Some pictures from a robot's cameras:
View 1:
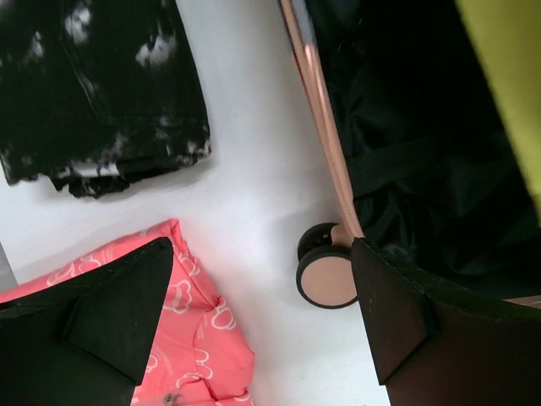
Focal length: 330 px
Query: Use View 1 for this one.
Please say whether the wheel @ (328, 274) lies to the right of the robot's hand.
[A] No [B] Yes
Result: B
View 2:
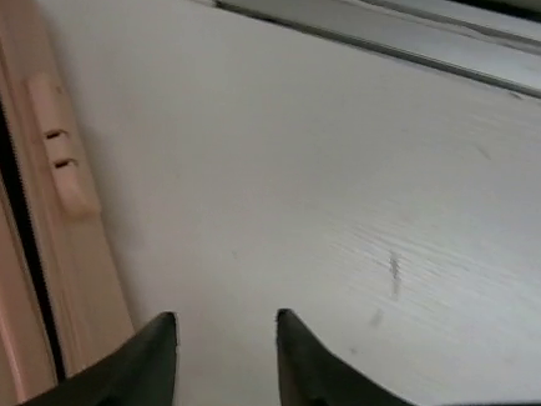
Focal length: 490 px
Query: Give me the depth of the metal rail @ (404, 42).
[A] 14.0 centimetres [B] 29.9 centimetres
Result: B
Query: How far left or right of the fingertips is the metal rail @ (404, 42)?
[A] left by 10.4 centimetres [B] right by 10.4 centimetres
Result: B
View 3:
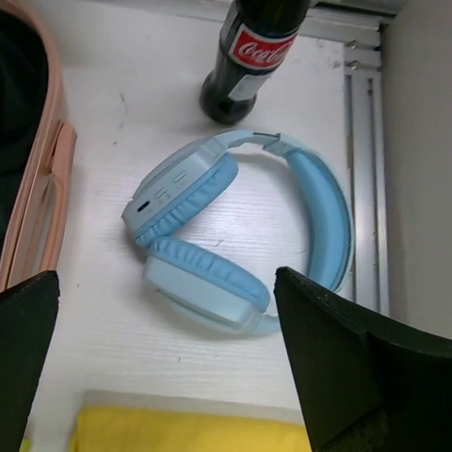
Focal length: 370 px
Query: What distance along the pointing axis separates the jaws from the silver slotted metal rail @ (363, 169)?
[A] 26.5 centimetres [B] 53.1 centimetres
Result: A
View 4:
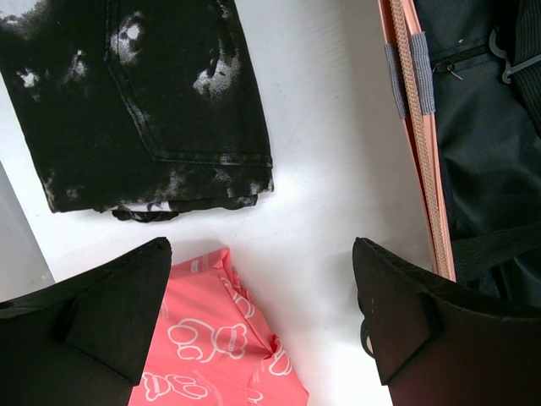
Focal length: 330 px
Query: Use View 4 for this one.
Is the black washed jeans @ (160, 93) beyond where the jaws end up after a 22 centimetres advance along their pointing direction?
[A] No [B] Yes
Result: A
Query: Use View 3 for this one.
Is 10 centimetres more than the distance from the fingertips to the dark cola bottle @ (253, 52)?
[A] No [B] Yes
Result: A
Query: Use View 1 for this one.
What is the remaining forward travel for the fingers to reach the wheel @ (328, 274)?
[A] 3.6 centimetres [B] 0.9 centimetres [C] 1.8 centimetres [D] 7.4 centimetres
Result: A
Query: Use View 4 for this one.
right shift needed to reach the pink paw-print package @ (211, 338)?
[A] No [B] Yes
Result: A
